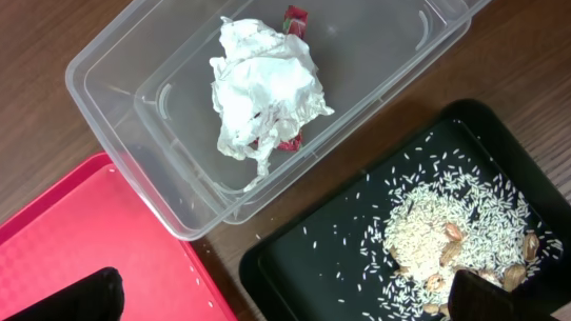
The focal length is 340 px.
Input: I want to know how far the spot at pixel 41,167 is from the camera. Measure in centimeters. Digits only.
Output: 40.3
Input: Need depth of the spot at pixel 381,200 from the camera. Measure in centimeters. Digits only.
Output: 33.9
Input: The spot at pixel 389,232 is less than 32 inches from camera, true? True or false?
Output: true
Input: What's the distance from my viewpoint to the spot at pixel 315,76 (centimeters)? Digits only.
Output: 32.0
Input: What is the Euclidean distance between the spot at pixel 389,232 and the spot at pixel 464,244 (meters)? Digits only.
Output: 0.070
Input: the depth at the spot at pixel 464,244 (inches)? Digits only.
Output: 12.7
